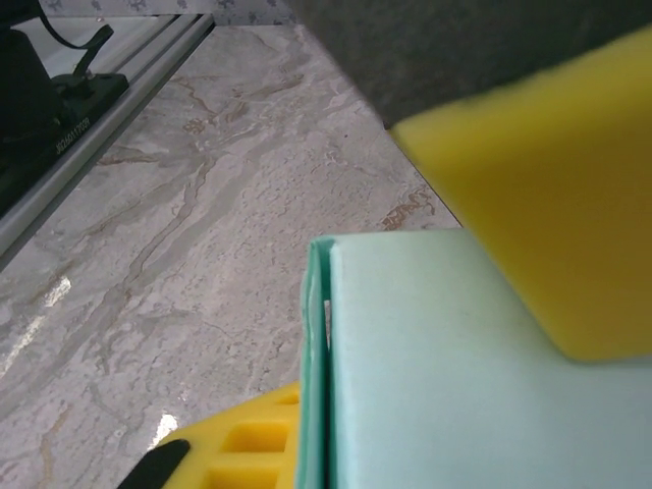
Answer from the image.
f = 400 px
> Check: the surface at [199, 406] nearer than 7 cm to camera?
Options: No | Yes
No
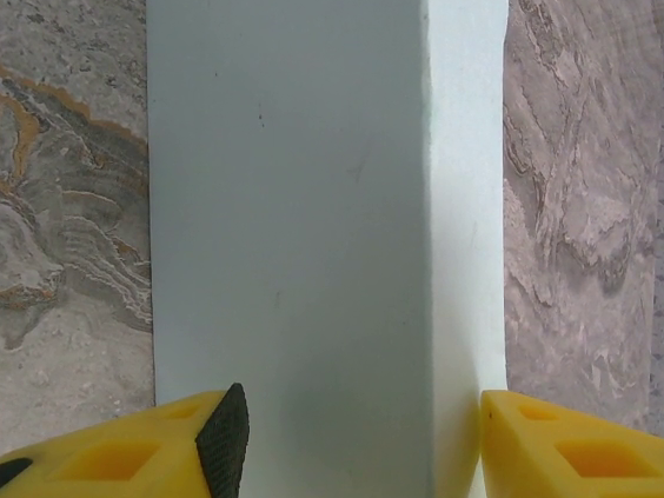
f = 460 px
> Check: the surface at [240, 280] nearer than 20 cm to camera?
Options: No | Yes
Yes
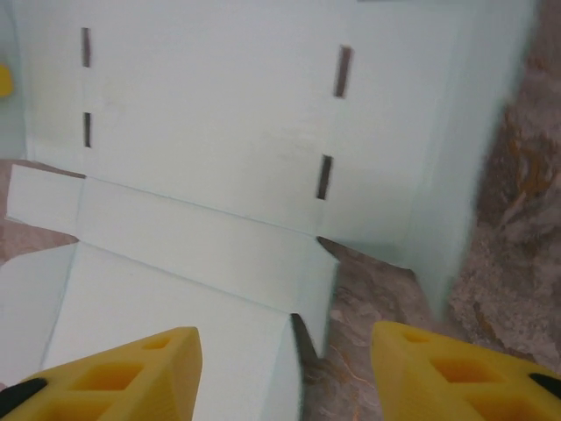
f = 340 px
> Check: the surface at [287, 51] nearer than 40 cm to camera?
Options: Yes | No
Yes
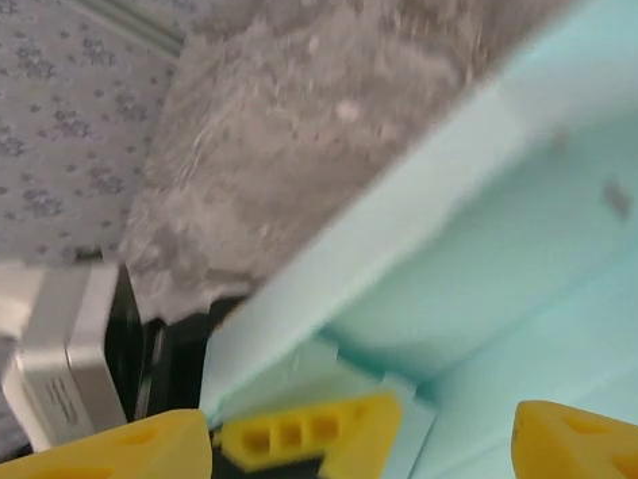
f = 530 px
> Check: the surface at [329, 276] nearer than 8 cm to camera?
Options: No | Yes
No
